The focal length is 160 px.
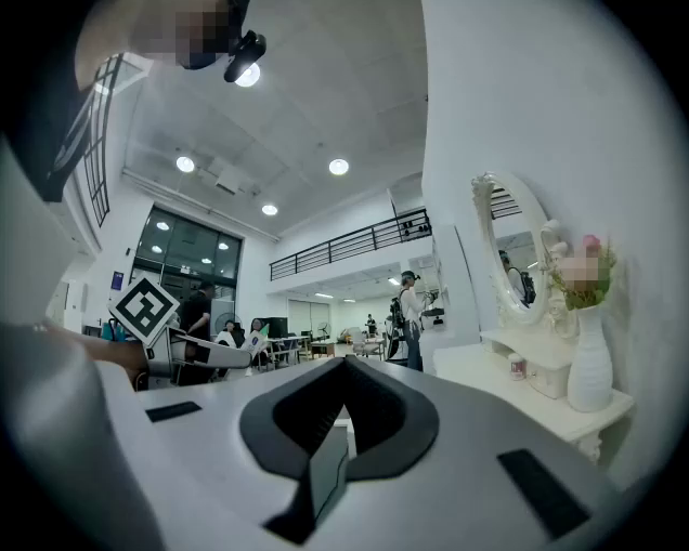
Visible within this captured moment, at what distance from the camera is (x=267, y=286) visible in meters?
5.705

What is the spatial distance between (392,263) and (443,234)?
7.597ft

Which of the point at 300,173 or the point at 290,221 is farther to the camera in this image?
the point at 290,221

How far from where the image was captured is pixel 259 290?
5.403 meters

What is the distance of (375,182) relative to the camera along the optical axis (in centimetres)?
464.7

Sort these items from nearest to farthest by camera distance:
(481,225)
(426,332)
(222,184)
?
(481,225) < (426,332) < (222,184)

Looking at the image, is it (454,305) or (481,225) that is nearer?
(481,225)

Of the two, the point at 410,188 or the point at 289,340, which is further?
the point at 410,188

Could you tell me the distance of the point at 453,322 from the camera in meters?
1.350

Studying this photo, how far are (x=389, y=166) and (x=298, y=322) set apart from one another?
6.099 metres

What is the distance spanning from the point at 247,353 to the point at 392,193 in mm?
5653

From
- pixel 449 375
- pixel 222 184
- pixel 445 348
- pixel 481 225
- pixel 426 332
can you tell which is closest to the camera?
pixel 449 375

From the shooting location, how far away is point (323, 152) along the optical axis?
3.725m

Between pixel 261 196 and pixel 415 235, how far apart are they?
191.31 inches

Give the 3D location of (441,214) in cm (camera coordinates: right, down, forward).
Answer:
(138.9, -87.0, 206.4)

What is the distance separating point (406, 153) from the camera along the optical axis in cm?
381.0

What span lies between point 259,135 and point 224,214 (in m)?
2.924

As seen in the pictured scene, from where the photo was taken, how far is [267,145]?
10.876ft

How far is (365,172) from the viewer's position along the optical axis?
171.56 inches

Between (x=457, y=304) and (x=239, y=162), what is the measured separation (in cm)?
566.1

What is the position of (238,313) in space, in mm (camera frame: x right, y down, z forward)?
(-3362, 1212, 4625)

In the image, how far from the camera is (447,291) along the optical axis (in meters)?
1.431

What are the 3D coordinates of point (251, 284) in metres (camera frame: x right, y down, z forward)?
(-3.201, 0.303, 5.217)
